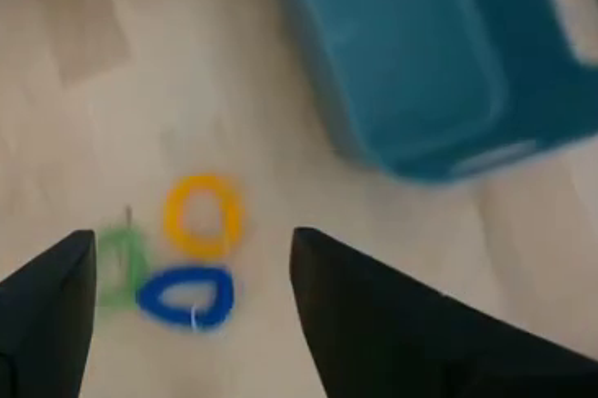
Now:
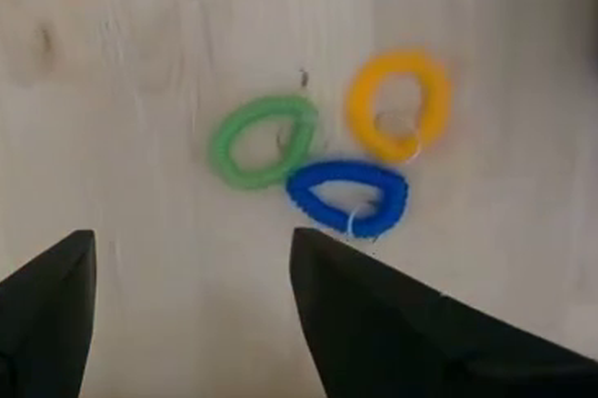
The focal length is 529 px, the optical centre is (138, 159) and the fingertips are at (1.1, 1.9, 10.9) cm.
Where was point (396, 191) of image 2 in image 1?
[223, 282]
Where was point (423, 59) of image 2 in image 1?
[213, 177]
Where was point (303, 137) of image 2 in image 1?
[139, 259]
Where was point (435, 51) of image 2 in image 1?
[219, 170]
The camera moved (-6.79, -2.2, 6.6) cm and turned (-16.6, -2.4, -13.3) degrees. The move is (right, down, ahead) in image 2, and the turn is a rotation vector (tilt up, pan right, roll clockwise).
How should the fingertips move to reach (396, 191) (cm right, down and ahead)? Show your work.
In image 1: (223, 282)
Lens distortion: small
Without the rotation = (223, 282) rotated by (16.6, 2.4, 13.3) degrees = (231, 147)
Shift in x = 231 − 396 = -165 px
Pixels from centre = 231 − 138 = 93 px
Depth = (focal length × move right − pixels from centre × move ahead) ÷ shift = (529 × (-6.79) − 93 × 6.6) ÷ (-165) = (-3591.91 − 613.8) ÷ (-165) = -4205.71 ÷ (-165) = 25.5 cm
Right of the camera = (x − centre x) × depth ÷ focal length = (396 − 138) × 25.5 ÷ 529 = 12.4 cm
Down from the camera = (y − centre y) × depth ÷ focal length = (191 − 159) × 25.5 ÷ 529 = 1.5 cm
Offset = (right, down, depth) − fingertips = (12.4, 1.5, 25.5) − (1.1, 1.9, 10.9) = (11.3, -0.4, 14.6) cm
Would closing now pinch that exact spot? no
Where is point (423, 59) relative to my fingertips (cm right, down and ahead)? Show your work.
In image 1: (213, 177)
Lens distortion: small
Without the rotation = (213, 177) rotated by (16.6, 2.4, 13.3) degrees = (250, 42)
Shift in x = 250 − 423 = -173 px
Pixels from centre = 250 − 138 = 112 px
Depth = (focal length × move right − pixels from centre × move ahead) ÷ shift = (529 × (-6.79) − 112 × 6.6) ÷ (-173) = (-3591.91 − 739.2) ÷ (-173) = -4331.11 ÷ (-173) = 25.0 cm
Right of the camera ≈ 13.6 cm
Down from the camera ≈ -4.8 cm
Offset = (right, down, depth) − fingertips = (13.6, -4.8, 25.0) − (1.1, 1.9, 10.9) = (12.5, -6.7, 14.1) cm
Would closing now pinch that exact spot? no
